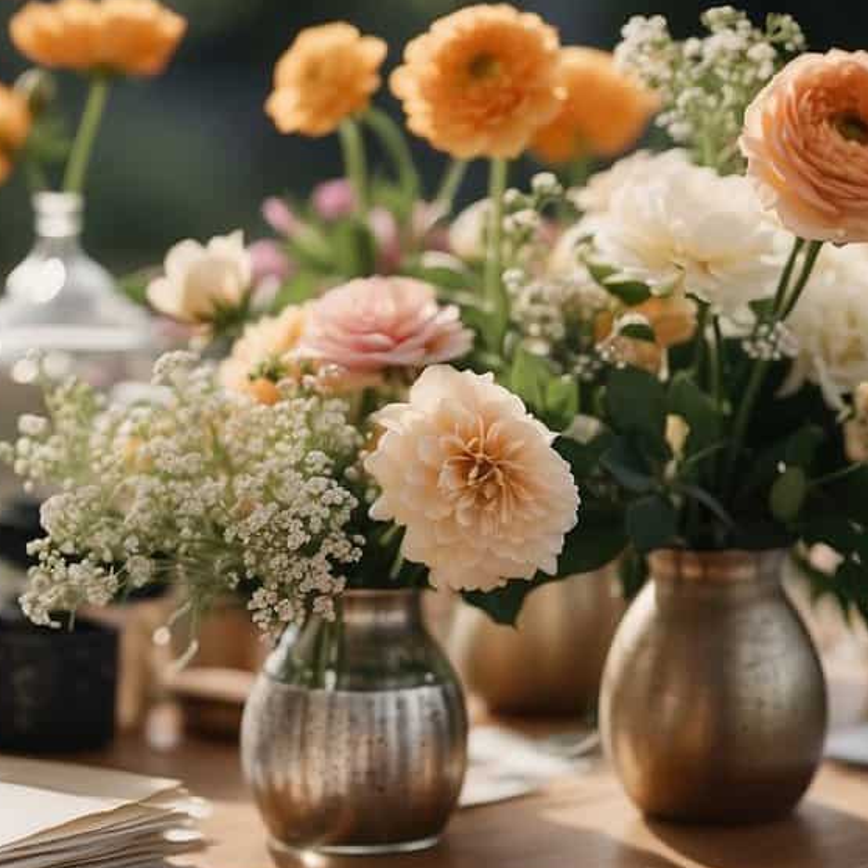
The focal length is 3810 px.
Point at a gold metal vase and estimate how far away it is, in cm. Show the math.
Position in the image: (714, 691)
Edges: (711, 551), (716, 822)
Size in the image = sqrt((716 - 711)^2 + (822 - 551)^2) = 271 px
Actual size: about 11.0 cm
Depth = focal length * actual size / size in the image = 3810 * 11.0 / 271 = 154.6 cm
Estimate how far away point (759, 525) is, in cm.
154.1
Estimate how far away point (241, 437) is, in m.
1.455
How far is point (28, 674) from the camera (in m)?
1.634
